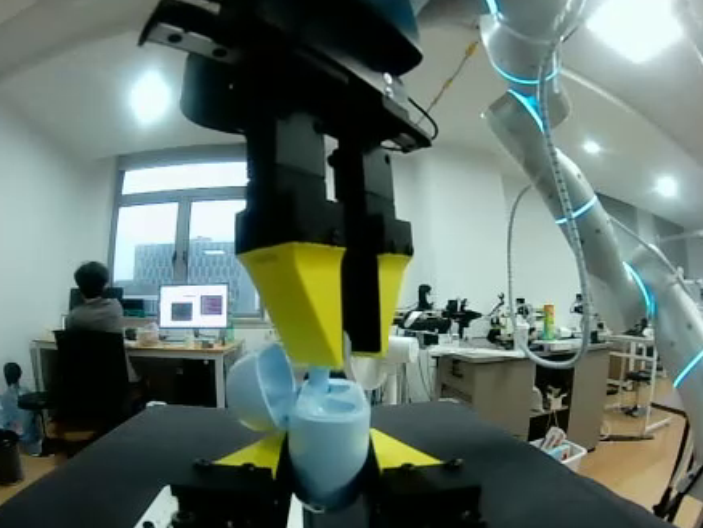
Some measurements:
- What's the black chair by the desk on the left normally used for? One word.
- Sitting
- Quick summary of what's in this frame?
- A gripper with yellow fingertips is over a small open light blue case held between yellow supports on a black table, in a lab with a white robot arm on the right and a person at a desk on the left.
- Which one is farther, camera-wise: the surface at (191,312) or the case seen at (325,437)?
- the surface at (191,312)
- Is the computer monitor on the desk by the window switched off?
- No, the monitor is on and showing something.
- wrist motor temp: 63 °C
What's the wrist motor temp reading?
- The wrist motor temp is 63 °C.
